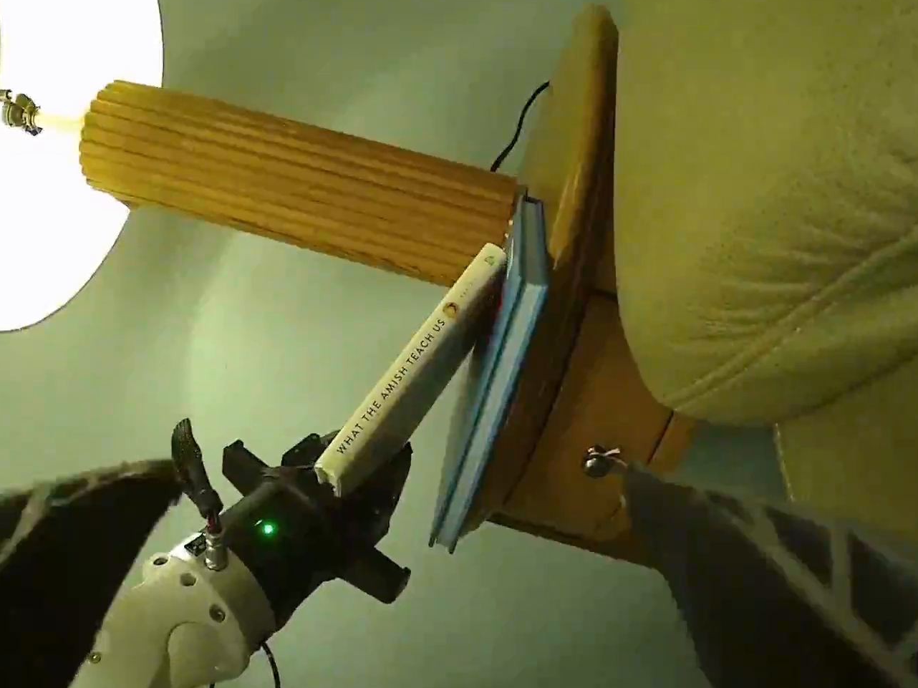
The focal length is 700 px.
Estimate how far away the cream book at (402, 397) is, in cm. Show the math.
Real span ≈ 17.7 cm
Endpoints: (332, 489), (505, 264)
Span in the image = √((505 − 332)² + (489 − 264)²) = 284 px
Depth = focal length × real span ÷ span in the image = 700 × 17.7 ÷ 284 = 43.6 cm
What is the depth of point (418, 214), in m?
0.63
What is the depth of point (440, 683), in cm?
82.6
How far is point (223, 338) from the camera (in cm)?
98.6
